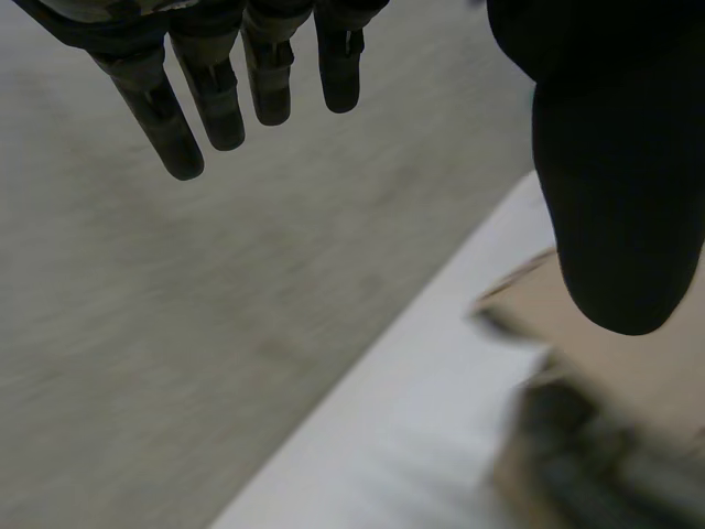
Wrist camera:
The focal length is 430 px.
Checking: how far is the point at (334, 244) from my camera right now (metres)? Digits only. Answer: 0.660
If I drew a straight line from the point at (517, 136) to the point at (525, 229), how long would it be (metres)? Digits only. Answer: 0.316
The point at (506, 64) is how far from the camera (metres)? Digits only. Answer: 0.872
